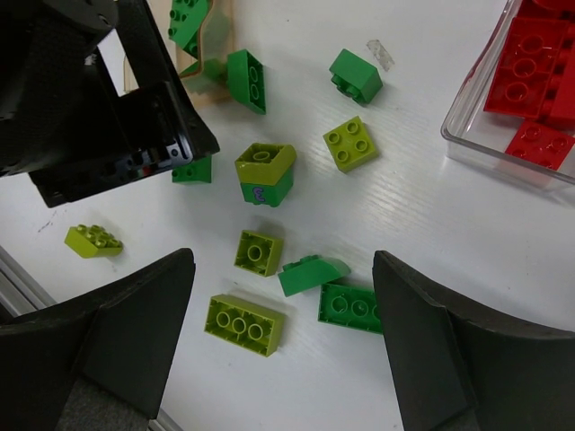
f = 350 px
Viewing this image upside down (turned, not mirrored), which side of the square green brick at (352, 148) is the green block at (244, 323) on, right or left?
Right

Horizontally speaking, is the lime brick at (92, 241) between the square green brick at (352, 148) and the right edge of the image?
No

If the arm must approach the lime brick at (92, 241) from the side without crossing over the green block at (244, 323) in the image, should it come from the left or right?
Left

